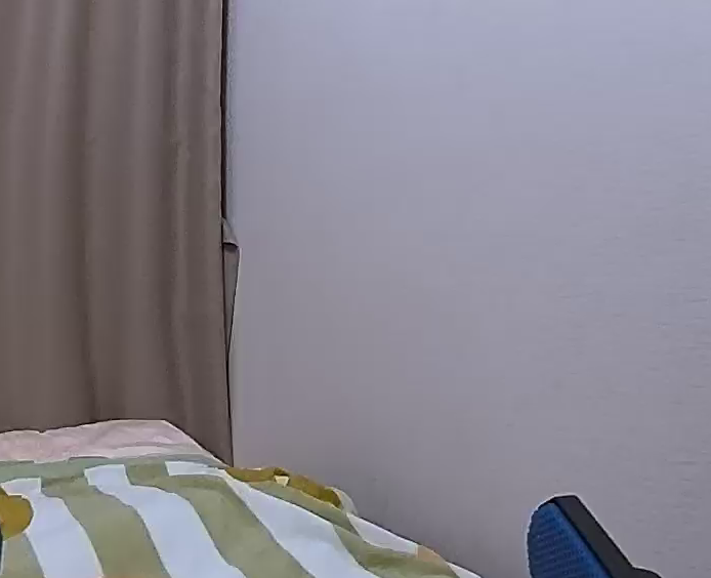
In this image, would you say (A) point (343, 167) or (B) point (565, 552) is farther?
(A) point (343, 167)

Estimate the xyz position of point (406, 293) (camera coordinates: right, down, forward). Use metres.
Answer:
(0.076, 0.007, 0.947)

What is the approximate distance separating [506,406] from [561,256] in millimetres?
207

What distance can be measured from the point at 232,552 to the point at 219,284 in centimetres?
75.7

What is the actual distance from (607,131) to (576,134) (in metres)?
0.044

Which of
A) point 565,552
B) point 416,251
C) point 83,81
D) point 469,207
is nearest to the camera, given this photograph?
point 565,552

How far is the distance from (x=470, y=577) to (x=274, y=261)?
0.734 meters

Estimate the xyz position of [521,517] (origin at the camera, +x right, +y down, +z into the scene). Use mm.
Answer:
(227, 294, 774)

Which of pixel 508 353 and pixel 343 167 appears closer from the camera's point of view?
pixel 508 353

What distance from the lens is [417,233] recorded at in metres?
0.928

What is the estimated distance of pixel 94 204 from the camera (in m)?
1.235

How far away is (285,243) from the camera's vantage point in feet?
3.891

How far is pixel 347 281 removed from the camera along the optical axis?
105.2cm

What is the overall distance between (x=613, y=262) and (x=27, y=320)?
106.4cm

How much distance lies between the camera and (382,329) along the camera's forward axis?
98.4 centimetres

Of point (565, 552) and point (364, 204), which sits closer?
point (565, 552)

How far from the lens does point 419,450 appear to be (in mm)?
921

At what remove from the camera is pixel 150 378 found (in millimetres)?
1311

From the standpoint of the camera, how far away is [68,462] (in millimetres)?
947

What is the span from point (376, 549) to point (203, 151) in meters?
0.942

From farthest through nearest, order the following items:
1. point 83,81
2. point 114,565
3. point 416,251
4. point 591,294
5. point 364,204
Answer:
point 83,81
point 364,204
point 416,251
point 591,294
point 114,565

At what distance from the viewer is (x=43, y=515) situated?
665mm

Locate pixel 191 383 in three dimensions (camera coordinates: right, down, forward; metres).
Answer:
(-0.360, 0.209, 1.345)
